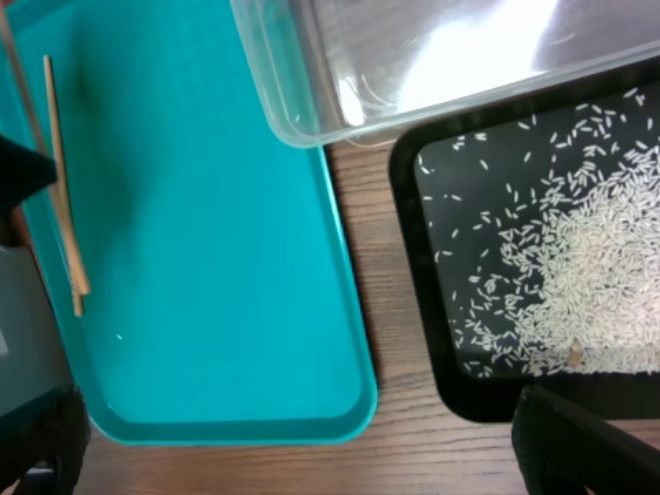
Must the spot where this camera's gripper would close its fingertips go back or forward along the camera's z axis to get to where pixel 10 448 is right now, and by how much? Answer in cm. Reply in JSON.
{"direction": "back", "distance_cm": 2.7}

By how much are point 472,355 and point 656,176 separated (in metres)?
0.152

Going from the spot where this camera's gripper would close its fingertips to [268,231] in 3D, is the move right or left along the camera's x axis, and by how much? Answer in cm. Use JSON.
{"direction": "left", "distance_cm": 4.1}

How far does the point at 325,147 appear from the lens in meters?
0.319

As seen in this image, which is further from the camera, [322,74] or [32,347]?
[32,347]

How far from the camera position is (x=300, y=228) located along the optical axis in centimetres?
33.5

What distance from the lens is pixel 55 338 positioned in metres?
0.434

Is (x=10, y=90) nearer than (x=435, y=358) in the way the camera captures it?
No

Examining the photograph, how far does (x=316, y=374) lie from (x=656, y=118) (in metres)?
0.274

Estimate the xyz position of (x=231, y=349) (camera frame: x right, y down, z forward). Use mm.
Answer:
(-84, 87, 375)

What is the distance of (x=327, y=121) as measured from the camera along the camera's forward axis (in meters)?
0.303

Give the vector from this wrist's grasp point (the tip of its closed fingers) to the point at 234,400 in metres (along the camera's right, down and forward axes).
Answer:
(-0.077, 0.100, 0.290)

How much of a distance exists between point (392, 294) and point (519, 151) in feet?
0.408

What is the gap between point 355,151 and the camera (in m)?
0.313

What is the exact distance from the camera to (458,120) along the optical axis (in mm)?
285

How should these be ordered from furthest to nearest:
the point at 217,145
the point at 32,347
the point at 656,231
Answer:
the point at 32,347, the point at 217,145, the point at 656,231

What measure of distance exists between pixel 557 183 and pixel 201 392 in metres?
0.325

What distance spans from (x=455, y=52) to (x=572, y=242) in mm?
136

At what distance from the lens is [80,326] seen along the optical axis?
0.423 m

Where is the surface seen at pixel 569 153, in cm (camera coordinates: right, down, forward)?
(14.1, -5.5, 27.2)

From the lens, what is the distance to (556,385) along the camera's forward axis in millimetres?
297

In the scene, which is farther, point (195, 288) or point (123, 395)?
point (123, 395)

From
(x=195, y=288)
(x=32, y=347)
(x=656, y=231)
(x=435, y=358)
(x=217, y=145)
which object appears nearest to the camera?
(x=656, y=231)

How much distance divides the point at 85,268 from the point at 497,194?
36.1 centimetres

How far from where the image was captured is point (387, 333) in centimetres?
33.1

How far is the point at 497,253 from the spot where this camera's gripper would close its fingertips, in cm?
23.3

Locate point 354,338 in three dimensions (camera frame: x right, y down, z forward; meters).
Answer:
(0.017, 0.069, 0.337)
